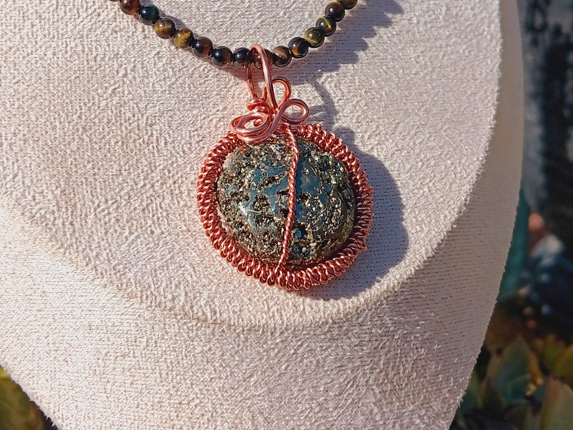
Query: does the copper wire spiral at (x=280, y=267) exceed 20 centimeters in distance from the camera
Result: yes
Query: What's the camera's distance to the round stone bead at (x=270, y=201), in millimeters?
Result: 317 millimeters or so.
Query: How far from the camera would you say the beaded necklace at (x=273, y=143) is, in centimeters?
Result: It's roughly 32.3 centimeters from the lens.
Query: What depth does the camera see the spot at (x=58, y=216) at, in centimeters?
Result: Close to 31.6 centimeters.
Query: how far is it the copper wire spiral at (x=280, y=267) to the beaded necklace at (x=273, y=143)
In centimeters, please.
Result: That's roughly 3.3 centimeters.
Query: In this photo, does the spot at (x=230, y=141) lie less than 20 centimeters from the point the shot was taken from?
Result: no
